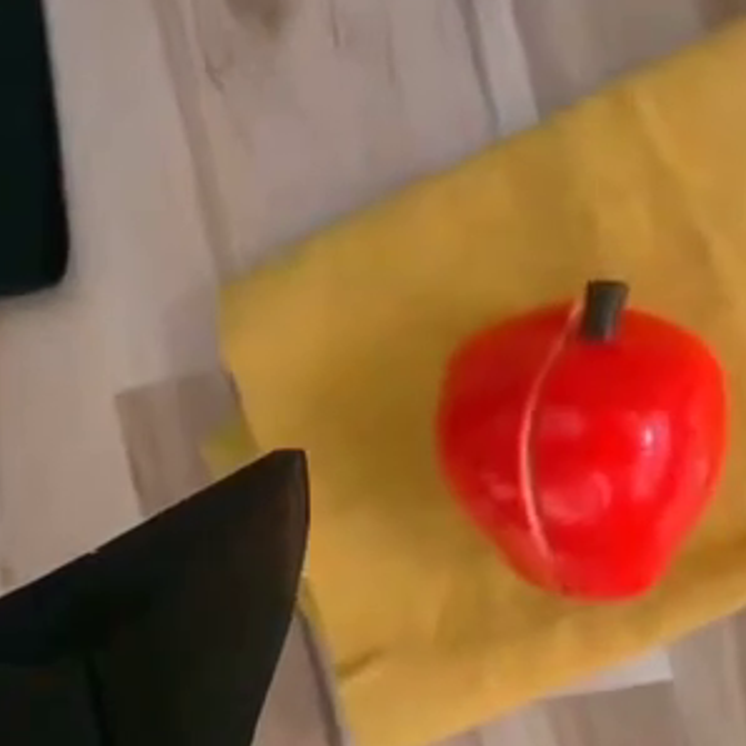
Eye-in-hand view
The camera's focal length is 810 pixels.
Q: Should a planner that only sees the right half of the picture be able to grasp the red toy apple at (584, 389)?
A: Yes.
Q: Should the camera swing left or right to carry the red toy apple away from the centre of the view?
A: Left.
